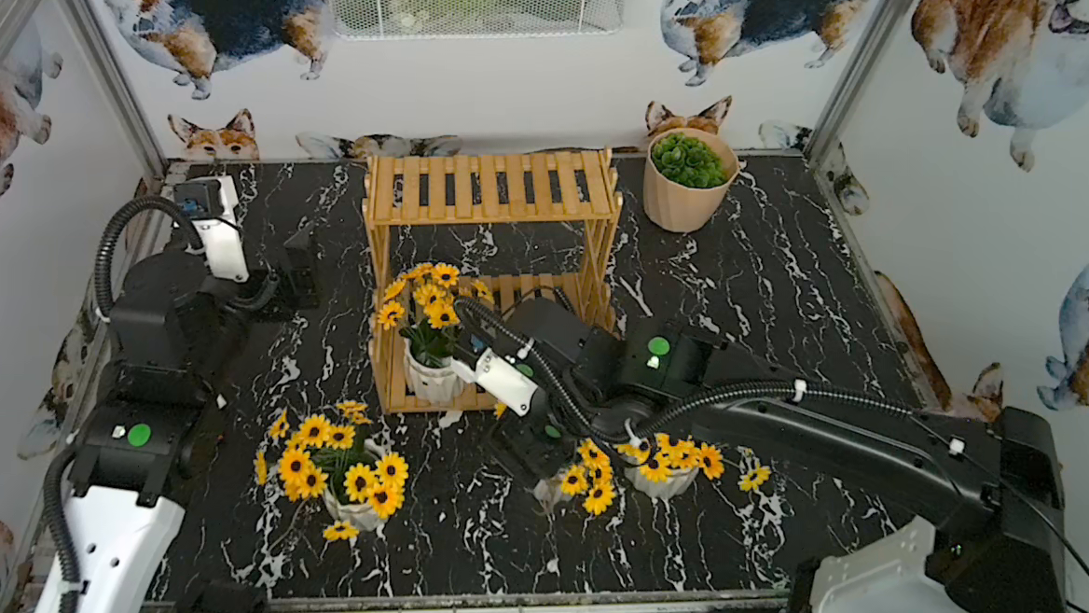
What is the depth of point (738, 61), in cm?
114.1
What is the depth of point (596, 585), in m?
0.802
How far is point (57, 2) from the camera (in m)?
0.980
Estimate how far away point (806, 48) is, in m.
1.120
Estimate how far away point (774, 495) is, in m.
0.870
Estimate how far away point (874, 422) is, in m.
0.457
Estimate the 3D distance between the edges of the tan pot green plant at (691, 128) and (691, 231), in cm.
16.7
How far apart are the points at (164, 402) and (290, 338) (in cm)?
49.7
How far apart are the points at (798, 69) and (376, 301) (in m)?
0.800
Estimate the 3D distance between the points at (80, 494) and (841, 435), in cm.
50.4
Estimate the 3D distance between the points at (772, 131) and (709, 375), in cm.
89.2
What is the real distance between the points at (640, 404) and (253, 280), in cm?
33.6
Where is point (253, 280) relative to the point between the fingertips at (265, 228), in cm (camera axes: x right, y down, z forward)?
1.6, 4.4, -9.5
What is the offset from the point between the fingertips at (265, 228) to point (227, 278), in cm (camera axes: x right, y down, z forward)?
-0.5, 4.2, -9.8
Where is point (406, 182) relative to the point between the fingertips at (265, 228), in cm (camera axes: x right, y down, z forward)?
13.1, -5.3, 12.8
